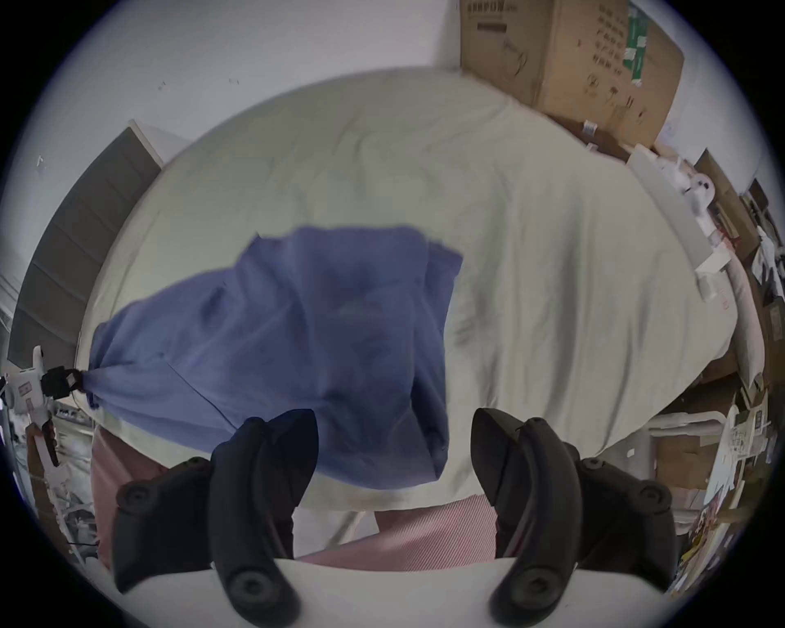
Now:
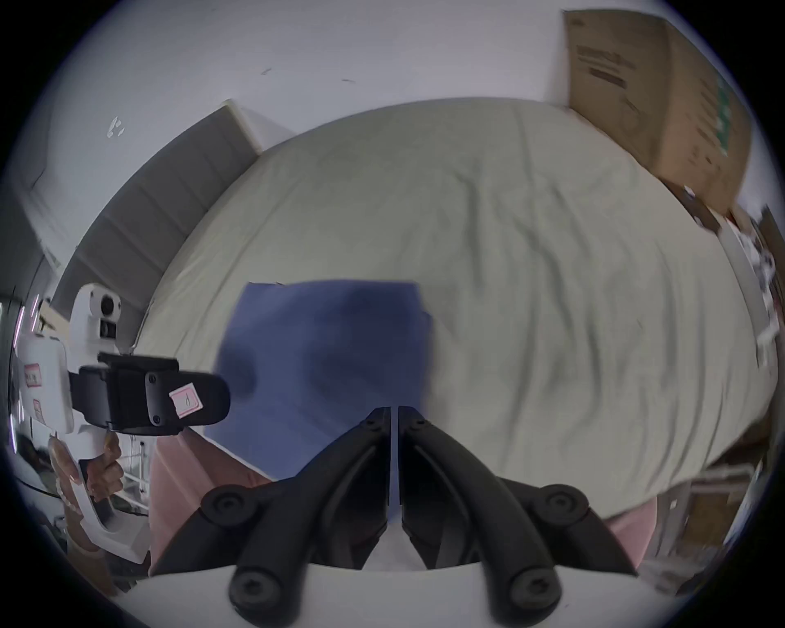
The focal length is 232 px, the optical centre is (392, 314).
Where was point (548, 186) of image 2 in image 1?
[359, 142]
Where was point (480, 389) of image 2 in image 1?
[229, 349]
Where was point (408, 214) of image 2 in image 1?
[222, 207]
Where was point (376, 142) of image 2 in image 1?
[237, 141]
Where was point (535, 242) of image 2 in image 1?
[311, 201]
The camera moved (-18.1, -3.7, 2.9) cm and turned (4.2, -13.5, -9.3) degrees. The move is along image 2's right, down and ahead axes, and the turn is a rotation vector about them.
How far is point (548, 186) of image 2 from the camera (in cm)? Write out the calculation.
In image 1: (359, 142)
Lens distortion: too large to triangulate
Estimated depth ≈ 27.1 cm
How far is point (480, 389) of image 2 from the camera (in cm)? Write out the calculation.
In image 1: (229, 349)
Lens distortion: too large to triangulate
Estimated depth ≈ 17.8 cm
